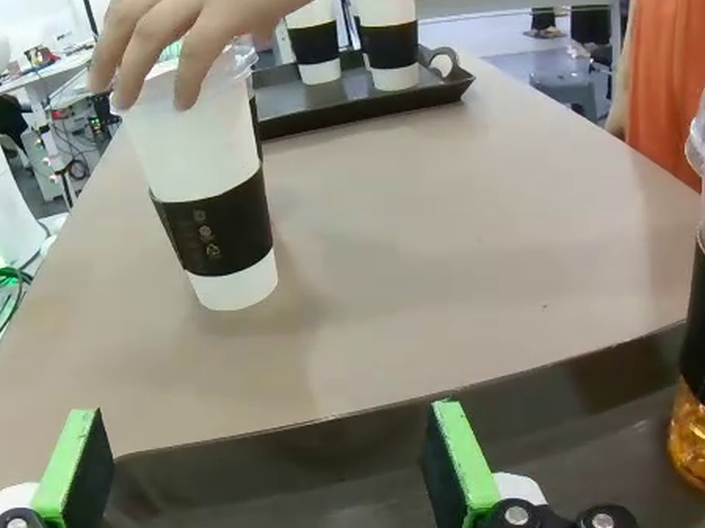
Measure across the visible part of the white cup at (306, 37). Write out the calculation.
True size ≈ 7.1 cm
Edge pixels: (290, 39), (337, 36)
Size in the image = sqrt((337 - 290)^2 + (39 - 36)^2) = 47 px
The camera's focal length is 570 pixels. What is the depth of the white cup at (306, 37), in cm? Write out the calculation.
Distance = focal length * true size / size in the image = 570 * 7.1 / 47 = 86.1 cm
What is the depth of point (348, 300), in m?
0.375
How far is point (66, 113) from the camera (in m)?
2.859
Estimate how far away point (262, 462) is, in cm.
25.1
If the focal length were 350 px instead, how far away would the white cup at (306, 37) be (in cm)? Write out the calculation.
Distance = focal length * true size / size in the image = 350 * 7.1 / 47 = 52.9 cm
